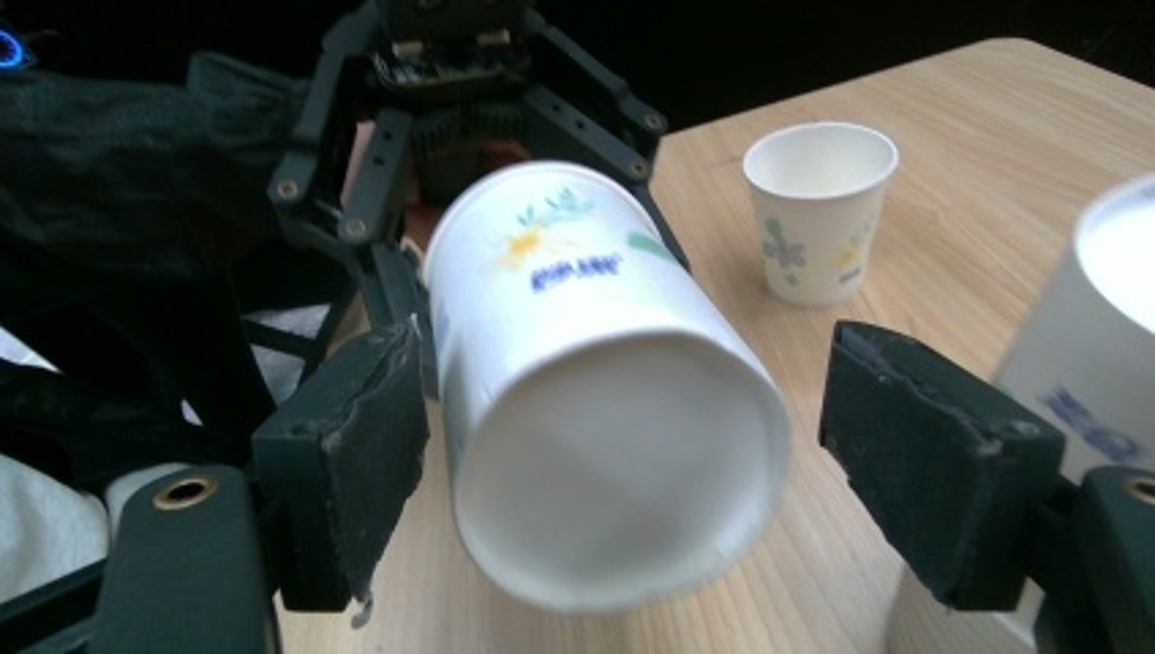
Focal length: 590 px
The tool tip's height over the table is 16.2 centimeters.
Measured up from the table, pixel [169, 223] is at 13.5 centimeters.
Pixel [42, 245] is 14.4 centimeters above the table.
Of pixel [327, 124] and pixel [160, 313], pixel [160, 313] is lower.
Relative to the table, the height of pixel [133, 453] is 1.8 centimeters.
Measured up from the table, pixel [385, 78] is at 19.5 centimeters.
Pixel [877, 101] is 0.0 centimeters above the table.
